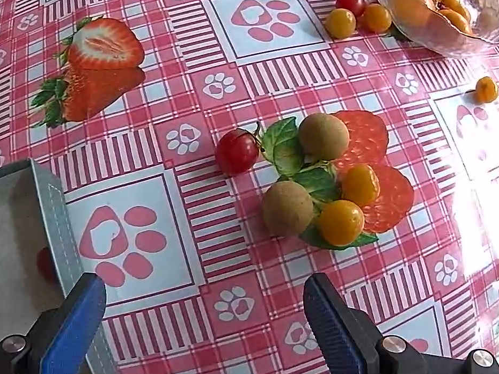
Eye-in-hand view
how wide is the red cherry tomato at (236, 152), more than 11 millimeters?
yes
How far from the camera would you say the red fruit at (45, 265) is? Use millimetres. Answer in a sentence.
In this image, the depth of the red fruit at (45, 265) is roughly 153 millimeters.
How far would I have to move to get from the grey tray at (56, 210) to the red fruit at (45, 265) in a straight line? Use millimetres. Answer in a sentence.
The red fruit at (45, 265) lies at a distance from the grey tray at (56, 210) of about 29 millimeters.
